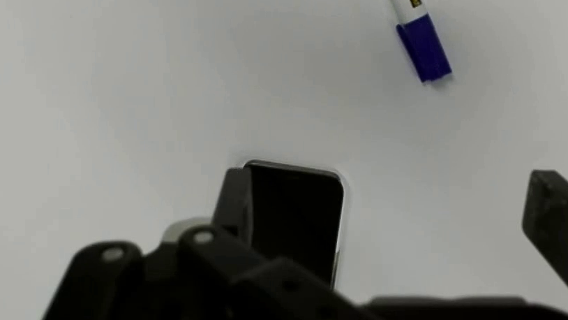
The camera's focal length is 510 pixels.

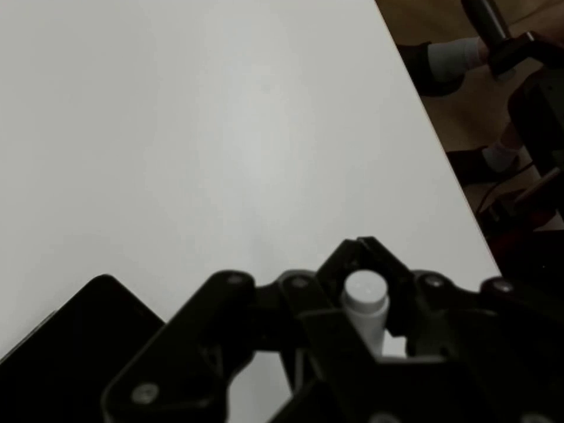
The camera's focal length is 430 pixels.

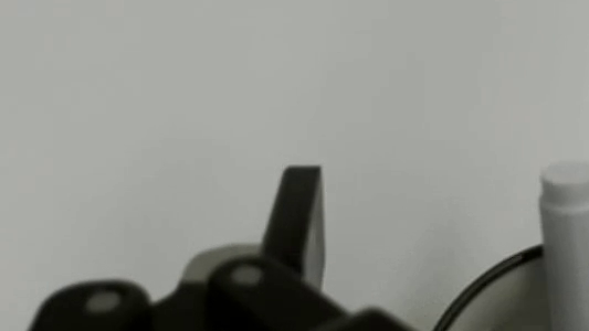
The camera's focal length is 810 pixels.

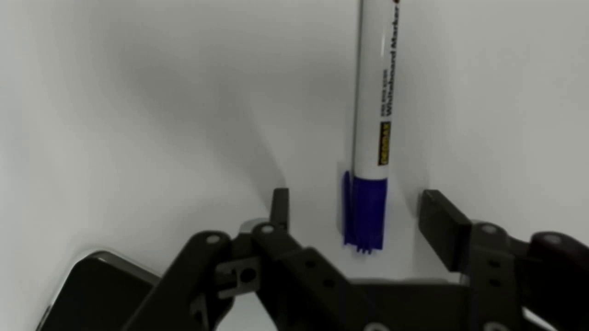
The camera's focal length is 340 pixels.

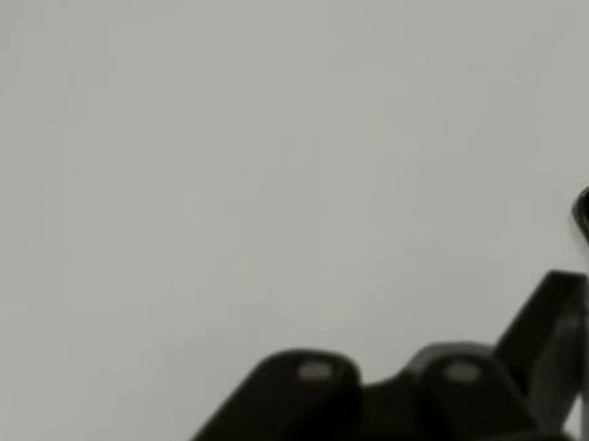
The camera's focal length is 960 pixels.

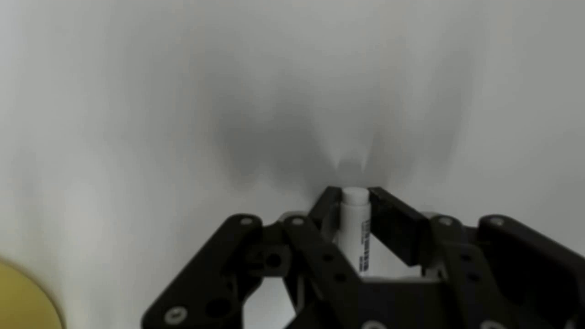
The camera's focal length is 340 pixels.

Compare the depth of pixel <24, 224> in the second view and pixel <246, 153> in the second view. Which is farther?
Pixel <246, 153> in the second view sits farther back.
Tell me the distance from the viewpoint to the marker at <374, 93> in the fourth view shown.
About 14.6 cm.
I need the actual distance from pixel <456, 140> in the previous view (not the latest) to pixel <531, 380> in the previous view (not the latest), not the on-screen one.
Just about 31.3 cm.
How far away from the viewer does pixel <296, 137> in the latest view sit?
Approximately 16.5 cm.
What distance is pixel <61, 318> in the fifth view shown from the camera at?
Around 41.6 cm.
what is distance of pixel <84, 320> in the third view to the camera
Depth: 10.9 cm.
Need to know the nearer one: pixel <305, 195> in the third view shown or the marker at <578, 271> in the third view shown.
Going with pixel <305, 195> in the third view shown.
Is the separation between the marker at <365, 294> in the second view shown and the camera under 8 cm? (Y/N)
N.
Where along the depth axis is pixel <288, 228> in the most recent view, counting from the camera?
Maybe 11.8 cm.
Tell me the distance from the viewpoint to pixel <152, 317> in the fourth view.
Around 8.2 cm.
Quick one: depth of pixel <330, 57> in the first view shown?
Pixel <330, 57> in the first view shown sits about 31.8 cm away.
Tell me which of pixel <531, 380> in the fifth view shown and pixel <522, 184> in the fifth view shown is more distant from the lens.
It's pixel <522, 184> in the fifth view shown.
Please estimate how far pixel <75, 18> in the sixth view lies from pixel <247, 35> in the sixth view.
About 7.7 cm apart.
